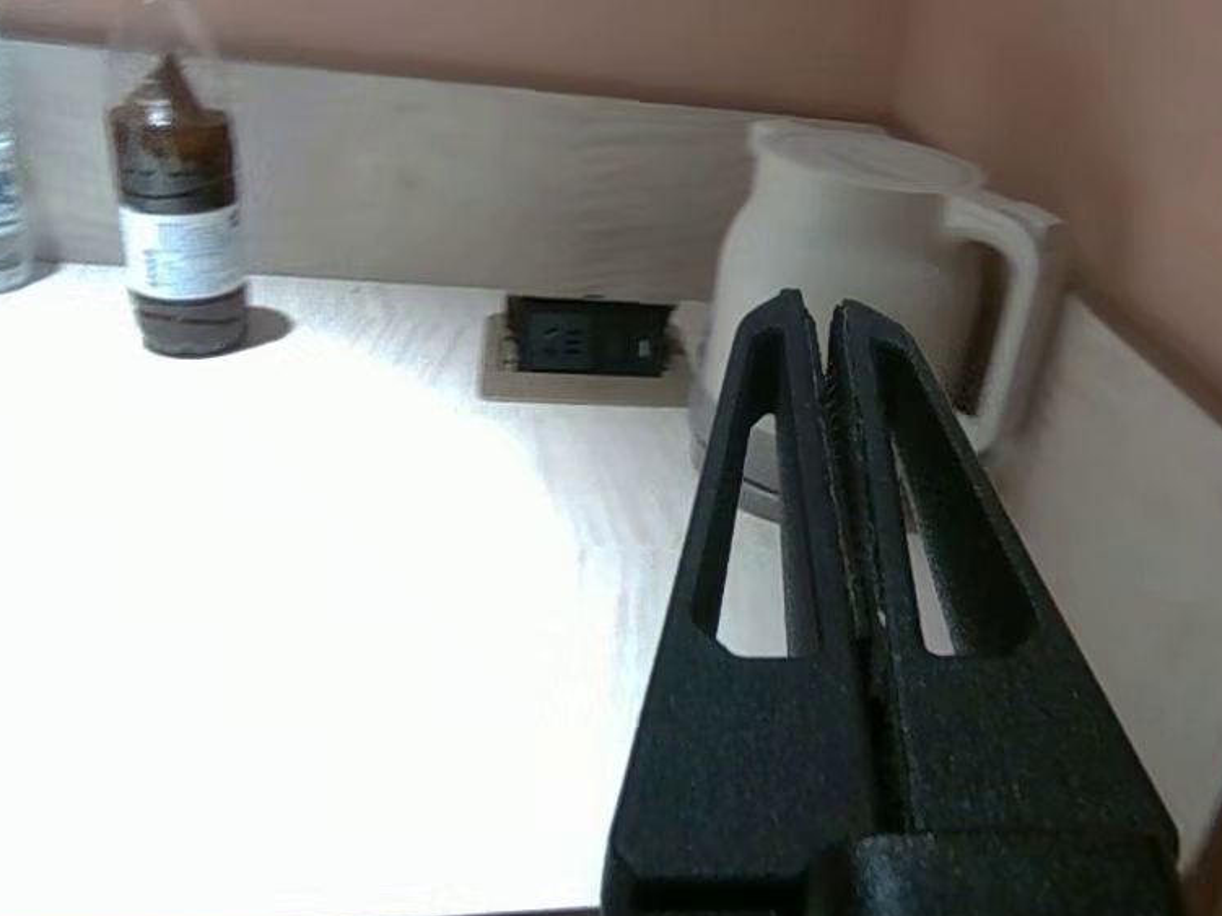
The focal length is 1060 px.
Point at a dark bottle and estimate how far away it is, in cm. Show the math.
Pixel: (168, 126)
Endpoints: (113, 155), (231, 142)
Apparent size = sqrt((231 - 113)^2 + (155 - 142)^2) = 119 px
True size ≈ 6.3 cm
Depth = focal length * true size / apparent size = 1060 * 6.3 / 119 = 56.1 cm
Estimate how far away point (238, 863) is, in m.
0.34
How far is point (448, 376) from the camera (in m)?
0.66
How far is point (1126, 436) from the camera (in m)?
0.44
